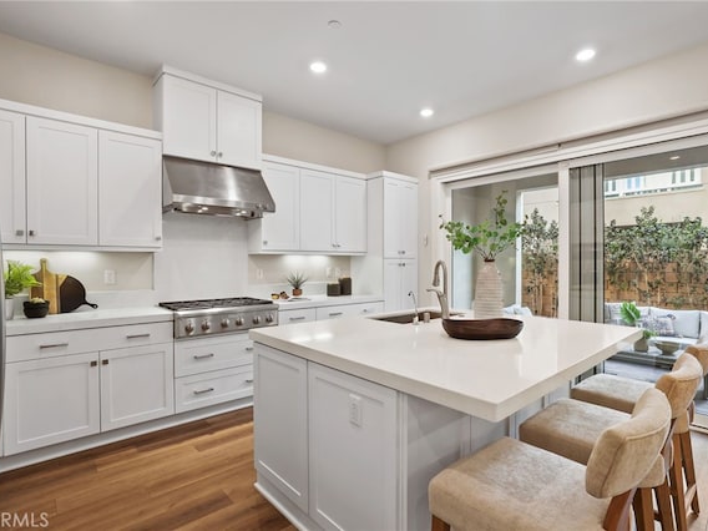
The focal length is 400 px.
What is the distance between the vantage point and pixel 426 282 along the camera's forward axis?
5.01 m

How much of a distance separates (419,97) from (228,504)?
12.0ft

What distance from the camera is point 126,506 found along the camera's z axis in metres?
2.15

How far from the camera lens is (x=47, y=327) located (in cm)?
263

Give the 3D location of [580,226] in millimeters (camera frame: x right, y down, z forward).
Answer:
(2122, -368, 3705)

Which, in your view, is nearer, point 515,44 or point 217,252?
point 515,44

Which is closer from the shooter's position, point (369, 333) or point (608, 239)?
point (369, 333)

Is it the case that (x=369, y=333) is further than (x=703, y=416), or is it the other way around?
(x=703, y=416)

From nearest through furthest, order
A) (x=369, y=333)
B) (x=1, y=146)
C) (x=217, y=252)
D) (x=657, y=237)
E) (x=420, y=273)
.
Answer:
1. (x=369, y=333)
2. (x=1, y=146)
3. (x=657, y=237)
4. (x=217, y=252)
5. (x=420, y=273)

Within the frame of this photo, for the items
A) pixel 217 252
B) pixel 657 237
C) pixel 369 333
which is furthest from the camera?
pixel 217 252

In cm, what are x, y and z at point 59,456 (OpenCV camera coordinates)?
(-193, 125, 272)

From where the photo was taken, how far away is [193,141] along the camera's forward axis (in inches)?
137

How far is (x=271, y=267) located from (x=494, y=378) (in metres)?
3.40

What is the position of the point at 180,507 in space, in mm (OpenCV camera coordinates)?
(-897, 1255, 2123)

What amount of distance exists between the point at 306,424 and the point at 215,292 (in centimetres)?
245

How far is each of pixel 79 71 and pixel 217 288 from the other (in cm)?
207

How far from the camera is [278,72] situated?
3.46 metres

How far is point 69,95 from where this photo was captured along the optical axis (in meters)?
3.23

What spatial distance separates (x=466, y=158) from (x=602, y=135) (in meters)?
1.38

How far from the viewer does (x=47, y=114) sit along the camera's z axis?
9.41 ft

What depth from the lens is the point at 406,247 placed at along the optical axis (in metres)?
4.95

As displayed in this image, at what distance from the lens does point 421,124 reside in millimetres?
4697

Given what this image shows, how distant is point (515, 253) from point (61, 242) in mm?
3991
